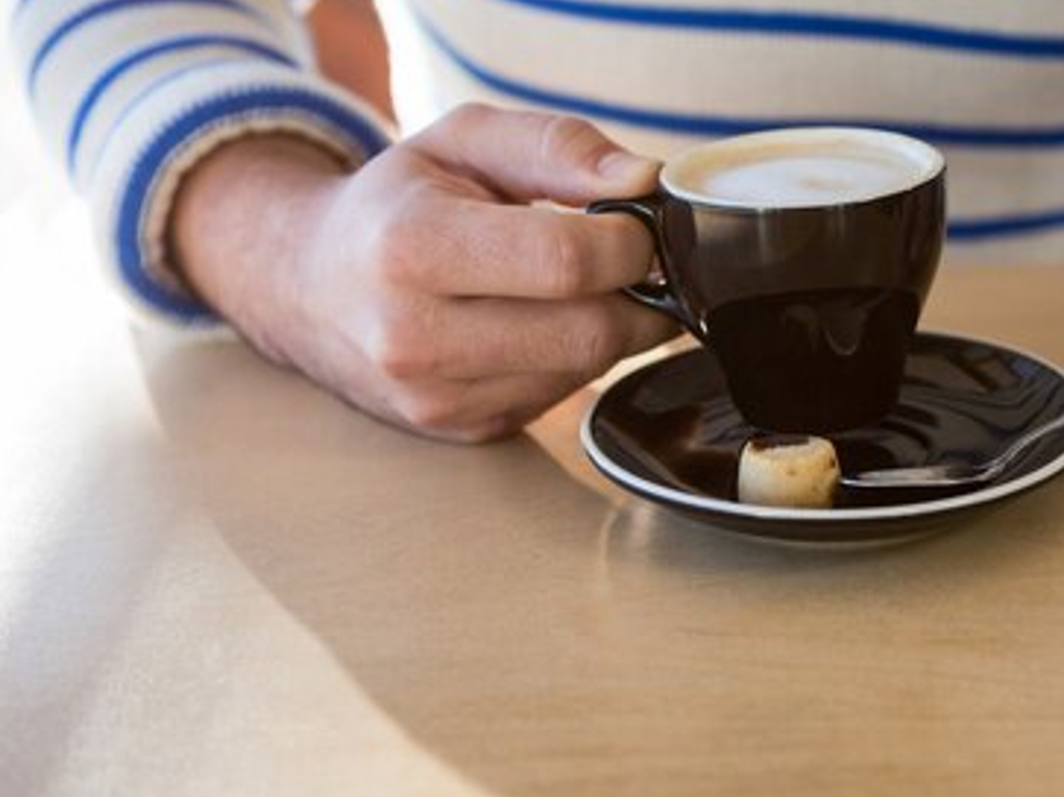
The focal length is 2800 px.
Question: Estimate how far from the lens the saucer at (924, 426) is. Roughly is fine. Write numbers in words.
Answer: eighty-three centimetres

Question: Tell me the distance from the viewpoint to the coffee cup at (798, 265). Roughly is fine. Write numbers in words.
Answer: seventy-eight centimetres

Question: distance from camera to the spot at (106, 681)? Roughly is fine. Write numbers in words.
Answer: seventy-three centimetres

